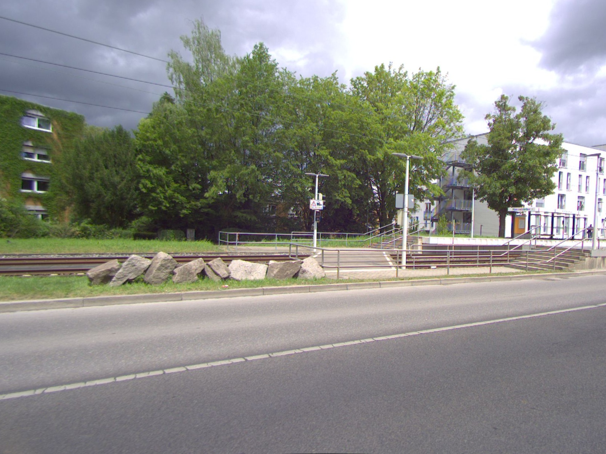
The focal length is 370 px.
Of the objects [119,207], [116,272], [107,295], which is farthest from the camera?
[119,207]

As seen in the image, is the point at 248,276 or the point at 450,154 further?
the point at 450,154

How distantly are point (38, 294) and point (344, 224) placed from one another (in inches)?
1265

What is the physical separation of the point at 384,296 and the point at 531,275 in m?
7.33

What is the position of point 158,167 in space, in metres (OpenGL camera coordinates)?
(-10.89, 4.36, -29.20)

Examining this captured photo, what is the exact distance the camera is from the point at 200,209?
110 feet

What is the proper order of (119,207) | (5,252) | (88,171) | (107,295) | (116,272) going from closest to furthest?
(107,295)
(116,272)
(5,252)
(88,171)
(119,207)

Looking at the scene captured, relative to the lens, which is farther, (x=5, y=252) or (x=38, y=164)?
(x=38, y=164)

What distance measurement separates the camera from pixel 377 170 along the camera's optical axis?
40.1m

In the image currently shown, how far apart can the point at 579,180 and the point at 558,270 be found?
5086 cm

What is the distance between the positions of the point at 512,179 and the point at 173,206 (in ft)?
97.0

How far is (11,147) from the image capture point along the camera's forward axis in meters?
32.4

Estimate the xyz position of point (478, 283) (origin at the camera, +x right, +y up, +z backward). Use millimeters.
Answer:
(4941, -1521, -10113)

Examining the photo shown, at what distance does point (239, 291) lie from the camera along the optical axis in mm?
8155

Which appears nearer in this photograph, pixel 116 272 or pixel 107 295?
pixel 107 295

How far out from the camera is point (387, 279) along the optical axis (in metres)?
9.78

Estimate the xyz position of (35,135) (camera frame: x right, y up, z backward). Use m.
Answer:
(-22.82, 7.57, -33.78)

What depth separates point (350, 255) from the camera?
1721 cm

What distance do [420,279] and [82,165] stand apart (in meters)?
26.5

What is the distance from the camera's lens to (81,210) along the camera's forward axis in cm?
3266

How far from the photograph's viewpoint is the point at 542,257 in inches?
593

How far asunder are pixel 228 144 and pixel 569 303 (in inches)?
1215

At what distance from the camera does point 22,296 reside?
6654 mm
